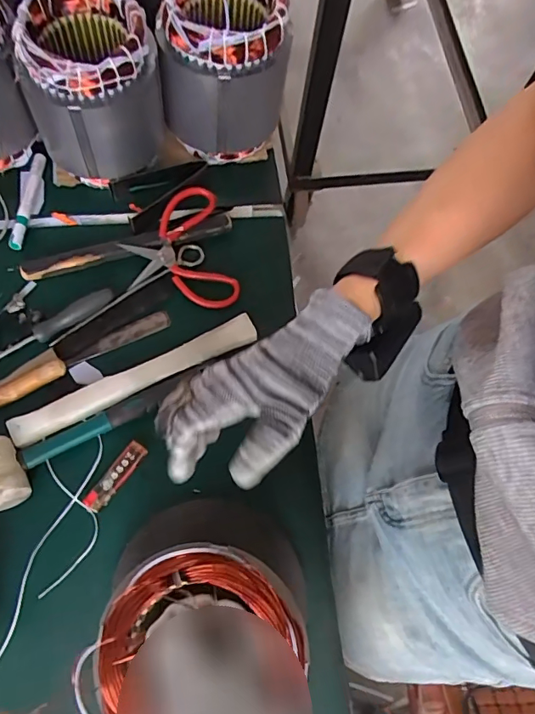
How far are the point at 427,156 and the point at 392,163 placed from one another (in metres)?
0.13

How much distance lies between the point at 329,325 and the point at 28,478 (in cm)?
35.6

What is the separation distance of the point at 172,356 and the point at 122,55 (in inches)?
12.23

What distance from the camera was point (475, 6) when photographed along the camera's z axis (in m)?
2.11

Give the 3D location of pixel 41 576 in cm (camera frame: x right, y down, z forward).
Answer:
(-23.4, 22.7, 45.0)

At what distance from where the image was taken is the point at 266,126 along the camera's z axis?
661 millimetres

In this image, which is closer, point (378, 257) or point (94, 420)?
point (378, 257)

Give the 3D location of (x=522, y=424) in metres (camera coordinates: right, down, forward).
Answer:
(0.136, 0.038, 0.269)

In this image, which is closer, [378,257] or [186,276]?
[378,257]

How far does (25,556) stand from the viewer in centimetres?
46.4

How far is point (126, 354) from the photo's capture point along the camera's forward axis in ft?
1.83

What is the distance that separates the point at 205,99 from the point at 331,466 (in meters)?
0.47

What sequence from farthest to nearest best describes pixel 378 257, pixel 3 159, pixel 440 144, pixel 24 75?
pixel 440 144 > pixel 3 159 > pixel 24 75 > pixel 378 257

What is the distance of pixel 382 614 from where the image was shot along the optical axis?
0.47 metres

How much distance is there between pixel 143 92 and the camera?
22.25 inches

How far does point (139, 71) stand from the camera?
0.54 m

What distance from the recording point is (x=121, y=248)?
59.5 centimetres

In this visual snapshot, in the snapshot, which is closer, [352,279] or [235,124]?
[352,279]

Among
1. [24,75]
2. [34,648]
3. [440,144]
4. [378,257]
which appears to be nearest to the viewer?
[378,257]

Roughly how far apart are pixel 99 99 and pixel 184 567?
47.9cm

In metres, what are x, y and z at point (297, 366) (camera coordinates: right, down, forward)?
(0.019, 0.008, 0.321)

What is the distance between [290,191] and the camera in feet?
4.64

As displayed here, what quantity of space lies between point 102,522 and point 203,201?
41.6cm
